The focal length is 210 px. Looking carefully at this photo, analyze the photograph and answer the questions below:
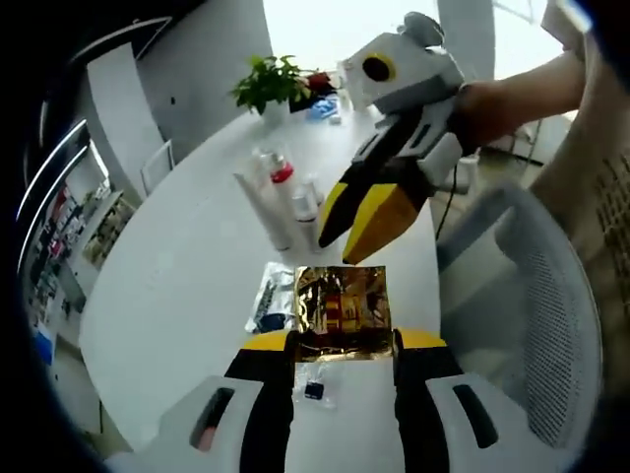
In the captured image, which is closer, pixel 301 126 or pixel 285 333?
pixel 285 333

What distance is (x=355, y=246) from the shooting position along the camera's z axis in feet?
0.361

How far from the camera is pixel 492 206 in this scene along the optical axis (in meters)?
0.218

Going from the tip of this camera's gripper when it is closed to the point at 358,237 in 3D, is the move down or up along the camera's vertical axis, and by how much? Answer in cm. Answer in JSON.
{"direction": "up", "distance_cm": 5.3}

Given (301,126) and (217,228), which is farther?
(301,126)

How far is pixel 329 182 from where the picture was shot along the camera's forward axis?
0.457 meters

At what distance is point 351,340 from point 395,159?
11.1 centimetres

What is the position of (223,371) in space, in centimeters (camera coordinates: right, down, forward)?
(-16.3, 18.6, 22.7)

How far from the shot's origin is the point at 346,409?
0.614 feet

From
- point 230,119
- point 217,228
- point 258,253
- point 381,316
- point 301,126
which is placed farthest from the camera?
point 230,119

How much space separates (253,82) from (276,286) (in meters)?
0.931

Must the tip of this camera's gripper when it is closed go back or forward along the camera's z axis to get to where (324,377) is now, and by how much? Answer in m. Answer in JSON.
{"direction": "forward", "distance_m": 0.092}

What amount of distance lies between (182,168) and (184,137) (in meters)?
2.332

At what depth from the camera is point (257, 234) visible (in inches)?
15.24

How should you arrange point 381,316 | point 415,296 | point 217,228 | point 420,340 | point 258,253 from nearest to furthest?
point 420,340, point 381,316, point 415,296, point 258,253, point 217,228

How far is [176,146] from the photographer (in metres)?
2.261

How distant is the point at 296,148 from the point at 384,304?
2.028 feet

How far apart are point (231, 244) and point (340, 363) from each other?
0.982ft

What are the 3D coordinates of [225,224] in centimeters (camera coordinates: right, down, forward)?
(-25.1, -4.1, 42.5)

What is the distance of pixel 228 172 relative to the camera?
597 mm

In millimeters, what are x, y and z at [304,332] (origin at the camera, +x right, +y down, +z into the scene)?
(-20, 56, 120)

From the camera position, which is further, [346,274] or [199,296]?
[199,296]

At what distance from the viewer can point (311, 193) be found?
263mm

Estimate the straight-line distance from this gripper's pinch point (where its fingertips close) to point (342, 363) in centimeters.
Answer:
14.2

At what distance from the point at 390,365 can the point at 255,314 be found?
0.200 m

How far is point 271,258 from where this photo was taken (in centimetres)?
34.4

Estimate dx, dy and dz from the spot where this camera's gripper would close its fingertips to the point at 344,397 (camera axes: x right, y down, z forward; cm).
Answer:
(1.1, 13.4, 7.3)
